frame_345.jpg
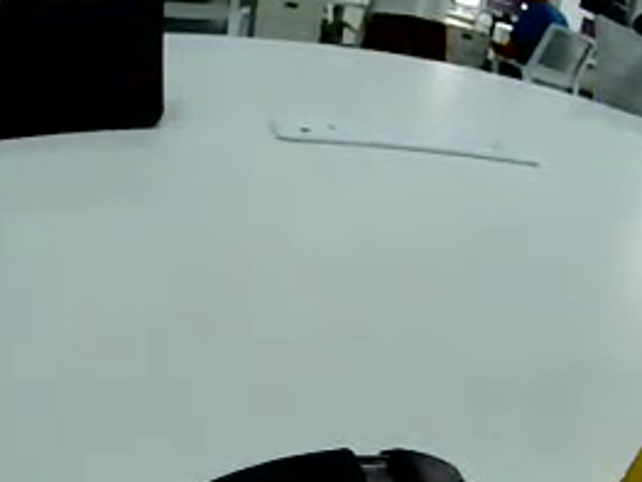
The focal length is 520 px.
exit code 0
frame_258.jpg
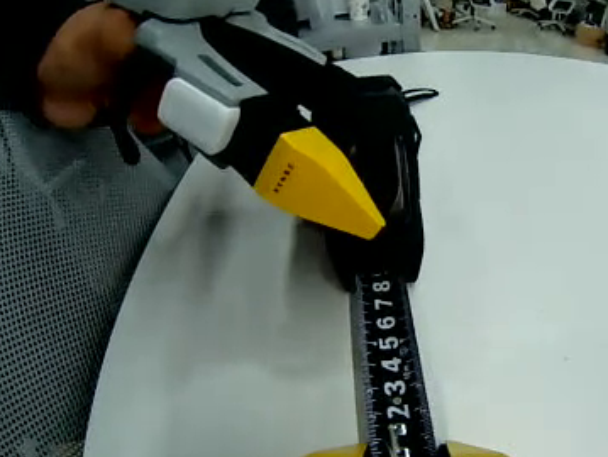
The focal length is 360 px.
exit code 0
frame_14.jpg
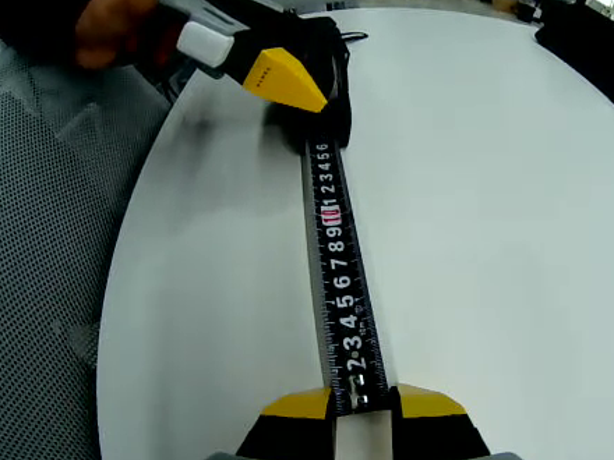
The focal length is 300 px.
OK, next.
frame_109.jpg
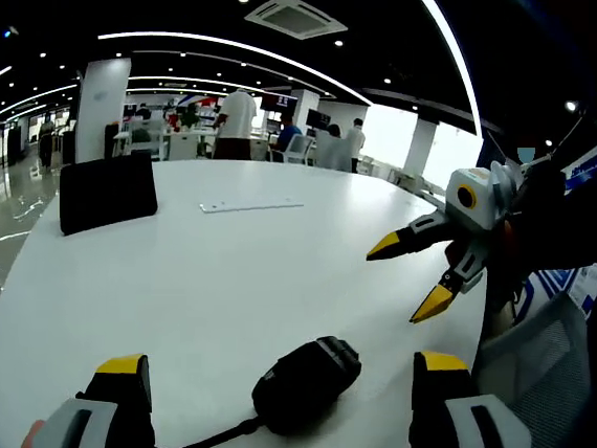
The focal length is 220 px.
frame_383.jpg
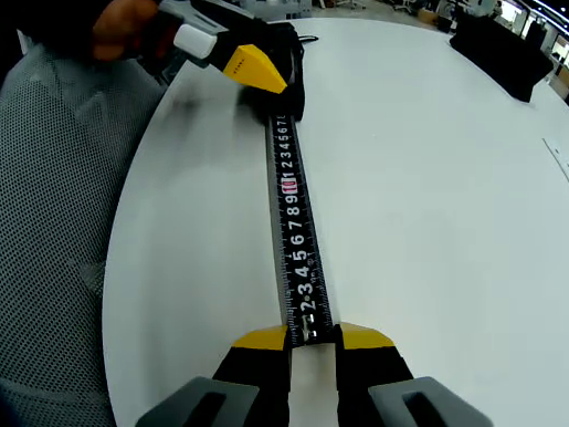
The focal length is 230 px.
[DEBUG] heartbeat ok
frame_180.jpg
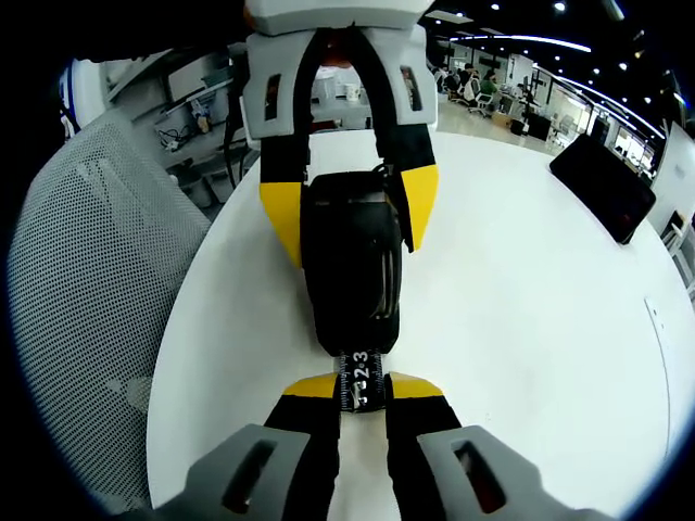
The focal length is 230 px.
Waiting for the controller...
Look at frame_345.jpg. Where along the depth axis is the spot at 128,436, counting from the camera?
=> around 17.5 centimeters
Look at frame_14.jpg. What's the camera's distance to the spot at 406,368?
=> around 12.1 centimeters
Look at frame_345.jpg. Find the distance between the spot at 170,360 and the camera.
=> around 21.2 centimeters
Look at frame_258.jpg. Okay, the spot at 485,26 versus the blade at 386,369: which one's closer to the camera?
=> the blade at 386,369
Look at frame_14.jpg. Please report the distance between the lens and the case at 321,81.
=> around 16.4 centimeters
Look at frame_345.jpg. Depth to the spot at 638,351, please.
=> around 27.1 centimeters
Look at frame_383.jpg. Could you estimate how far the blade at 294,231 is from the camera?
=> around 14.0 centimeters
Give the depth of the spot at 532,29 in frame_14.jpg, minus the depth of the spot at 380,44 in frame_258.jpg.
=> -51.1 centimeters
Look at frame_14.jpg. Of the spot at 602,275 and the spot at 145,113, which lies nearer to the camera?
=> the spot at 602,275
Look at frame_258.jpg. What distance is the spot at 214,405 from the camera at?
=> around 14.4 centimeters
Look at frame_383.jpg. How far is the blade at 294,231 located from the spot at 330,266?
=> around 3.2 centimeters
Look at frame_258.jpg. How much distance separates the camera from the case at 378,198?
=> around 14.3 centimeters
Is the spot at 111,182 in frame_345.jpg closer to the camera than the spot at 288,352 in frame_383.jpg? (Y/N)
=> N
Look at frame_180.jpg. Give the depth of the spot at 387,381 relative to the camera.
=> around 10.2 centimeters
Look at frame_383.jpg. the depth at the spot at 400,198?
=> around 16.0 centimeters
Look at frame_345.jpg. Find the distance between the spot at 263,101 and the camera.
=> around 56.5 centimeters
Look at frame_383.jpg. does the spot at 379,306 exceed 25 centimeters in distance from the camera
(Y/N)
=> N
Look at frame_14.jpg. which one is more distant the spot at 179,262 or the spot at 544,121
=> the spot at 544,121
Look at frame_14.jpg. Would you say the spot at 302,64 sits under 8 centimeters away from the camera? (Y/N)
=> N
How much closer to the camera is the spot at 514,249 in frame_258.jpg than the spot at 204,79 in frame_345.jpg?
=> 45.0 centimeters
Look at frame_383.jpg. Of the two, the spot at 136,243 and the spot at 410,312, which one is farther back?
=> the spot at 136,243
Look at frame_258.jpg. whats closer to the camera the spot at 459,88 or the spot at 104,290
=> the spot at 104,290
